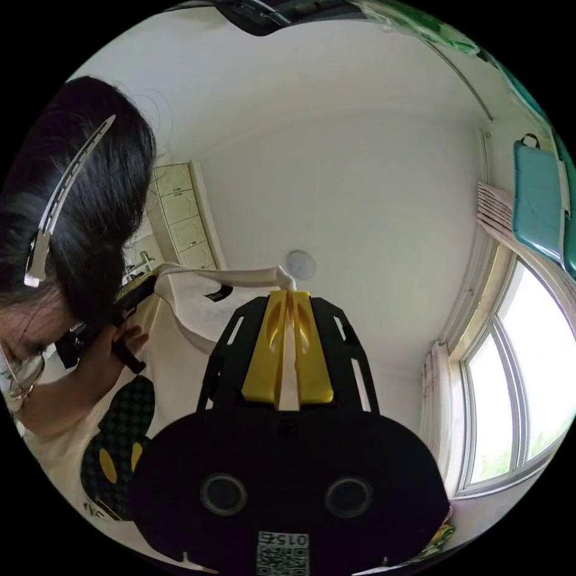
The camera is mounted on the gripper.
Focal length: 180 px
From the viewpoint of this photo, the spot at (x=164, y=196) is 2.84 m away.
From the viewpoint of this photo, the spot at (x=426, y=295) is 2.33 m away.
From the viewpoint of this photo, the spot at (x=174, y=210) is 3.12 m away.
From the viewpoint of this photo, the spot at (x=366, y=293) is 2.95 m away.
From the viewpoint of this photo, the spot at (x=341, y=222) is 2.53 m away.
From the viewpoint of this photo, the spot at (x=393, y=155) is 1.66 m away.
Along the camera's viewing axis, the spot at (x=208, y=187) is 3.33 m out.
